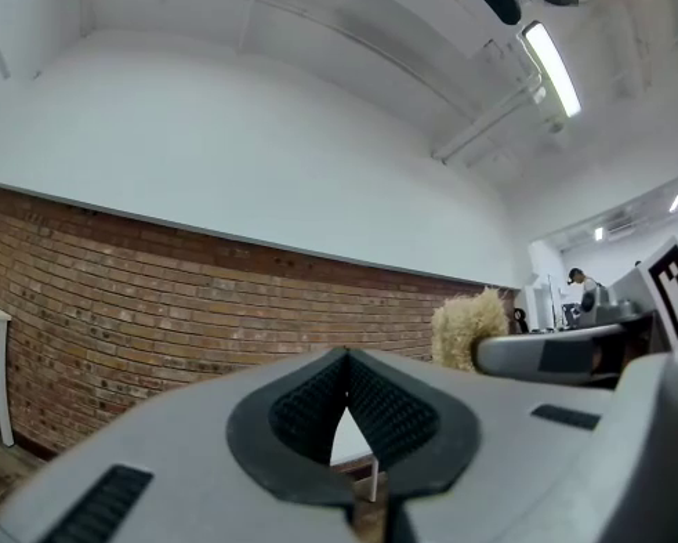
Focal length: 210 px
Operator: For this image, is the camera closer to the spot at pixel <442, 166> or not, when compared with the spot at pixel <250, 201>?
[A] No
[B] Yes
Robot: A
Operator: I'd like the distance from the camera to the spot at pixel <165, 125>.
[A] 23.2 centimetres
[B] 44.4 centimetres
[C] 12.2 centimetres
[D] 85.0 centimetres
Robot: D
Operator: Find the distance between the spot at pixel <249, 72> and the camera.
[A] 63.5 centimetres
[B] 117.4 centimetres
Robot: B
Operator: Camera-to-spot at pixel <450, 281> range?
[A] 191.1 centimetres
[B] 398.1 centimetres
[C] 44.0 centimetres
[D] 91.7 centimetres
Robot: A
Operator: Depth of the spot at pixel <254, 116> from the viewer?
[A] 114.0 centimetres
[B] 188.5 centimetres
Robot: A
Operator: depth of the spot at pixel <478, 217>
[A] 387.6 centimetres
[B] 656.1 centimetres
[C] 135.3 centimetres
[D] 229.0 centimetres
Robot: D
